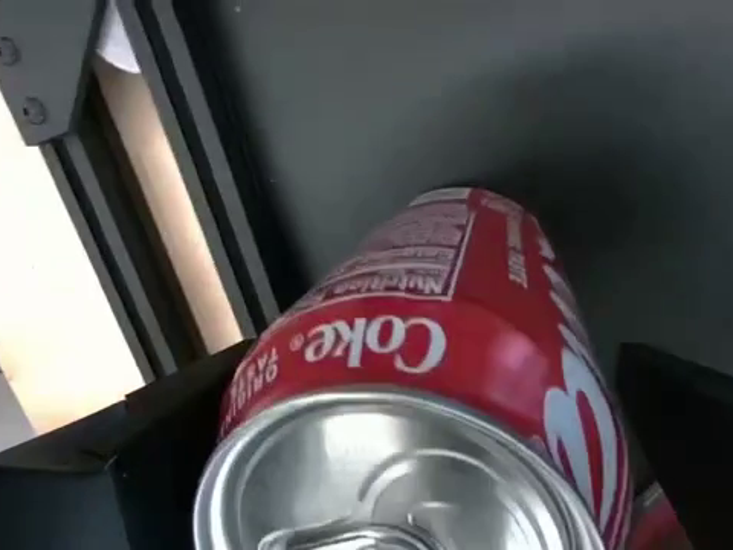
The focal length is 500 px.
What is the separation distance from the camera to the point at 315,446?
0.07 metres

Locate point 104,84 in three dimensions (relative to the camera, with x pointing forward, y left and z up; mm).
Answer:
(183, 94, 68)

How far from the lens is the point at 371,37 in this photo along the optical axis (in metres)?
0.16

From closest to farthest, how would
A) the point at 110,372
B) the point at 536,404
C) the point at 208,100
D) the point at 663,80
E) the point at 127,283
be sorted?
the point at 536,404, the point at 663,80, the point at 208,100, the point at 127,283, the point at 110,372

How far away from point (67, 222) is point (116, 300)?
46 millimetres

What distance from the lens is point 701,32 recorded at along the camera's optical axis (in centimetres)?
13.2

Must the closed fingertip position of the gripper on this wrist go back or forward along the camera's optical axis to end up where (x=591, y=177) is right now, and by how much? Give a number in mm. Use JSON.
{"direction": "forward", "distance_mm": 43}

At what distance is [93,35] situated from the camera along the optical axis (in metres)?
0.16

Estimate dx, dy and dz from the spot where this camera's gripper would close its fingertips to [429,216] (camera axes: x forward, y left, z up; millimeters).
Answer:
(13, 1, 34)

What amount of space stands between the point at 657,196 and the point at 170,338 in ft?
0.60

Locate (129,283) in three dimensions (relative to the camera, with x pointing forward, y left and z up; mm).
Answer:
(195, 91, -3)

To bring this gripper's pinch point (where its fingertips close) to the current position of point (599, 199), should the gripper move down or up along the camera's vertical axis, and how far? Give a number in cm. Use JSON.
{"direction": "up", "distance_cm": 4.4}

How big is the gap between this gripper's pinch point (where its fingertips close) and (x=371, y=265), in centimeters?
3.5

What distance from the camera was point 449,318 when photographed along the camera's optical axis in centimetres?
7.0

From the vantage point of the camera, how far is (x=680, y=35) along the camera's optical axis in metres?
0.13

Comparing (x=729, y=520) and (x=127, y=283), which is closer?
(x=729, y=520)

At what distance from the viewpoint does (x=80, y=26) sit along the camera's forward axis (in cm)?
16.1

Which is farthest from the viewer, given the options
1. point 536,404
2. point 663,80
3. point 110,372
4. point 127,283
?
point 110,372

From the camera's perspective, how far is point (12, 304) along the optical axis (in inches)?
9.51

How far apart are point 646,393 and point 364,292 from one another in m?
0.06

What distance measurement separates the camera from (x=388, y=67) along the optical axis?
16.0 cm

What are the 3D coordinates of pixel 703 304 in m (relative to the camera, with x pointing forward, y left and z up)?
(0.155, -0.111, -0.010)

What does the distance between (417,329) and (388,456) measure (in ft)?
0.06

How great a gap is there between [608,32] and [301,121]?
3.95 inches

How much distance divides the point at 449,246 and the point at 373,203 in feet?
0.28

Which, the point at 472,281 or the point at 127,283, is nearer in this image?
the point at 472,281

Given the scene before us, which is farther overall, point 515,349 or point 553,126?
point 553,126
